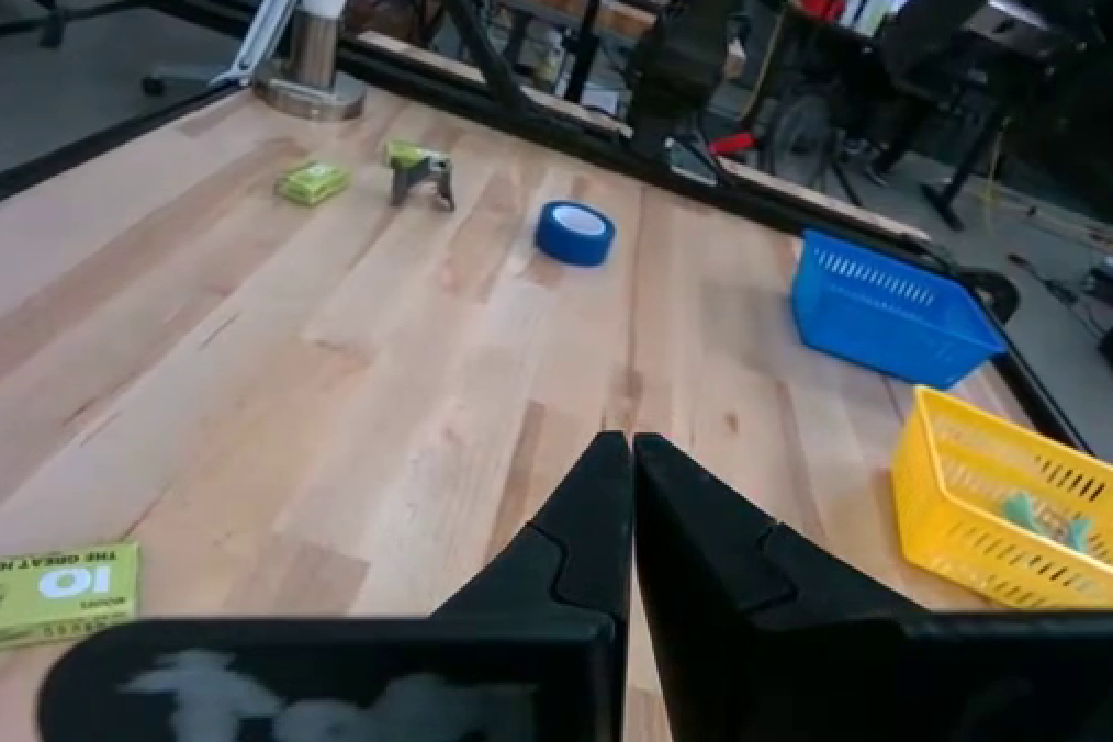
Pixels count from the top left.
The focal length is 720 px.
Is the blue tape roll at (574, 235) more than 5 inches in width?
nope
